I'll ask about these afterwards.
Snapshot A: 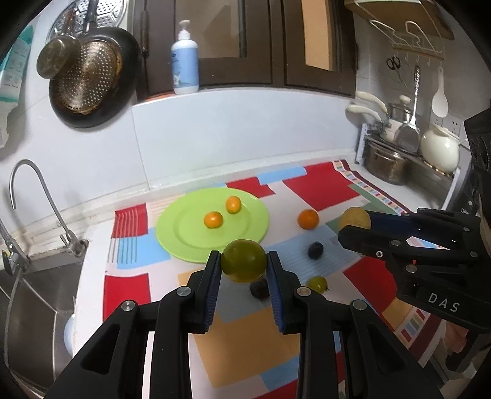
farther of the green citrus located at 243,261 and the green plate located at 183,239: the green plate
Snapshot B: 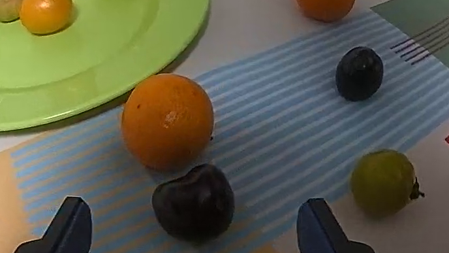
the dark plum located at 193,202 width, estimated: 30 mm
